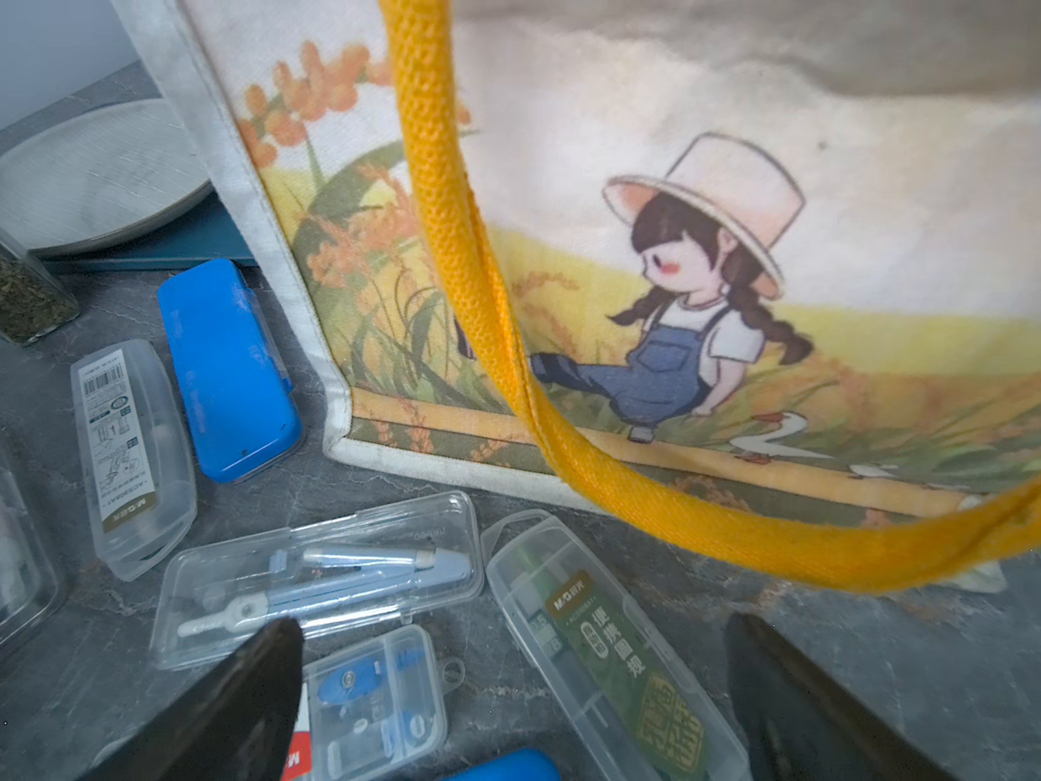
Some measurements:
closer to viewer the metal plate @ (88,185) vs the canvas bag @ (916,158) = canvas bag
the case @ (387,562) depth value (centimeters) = 19
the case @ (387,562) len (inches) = 6
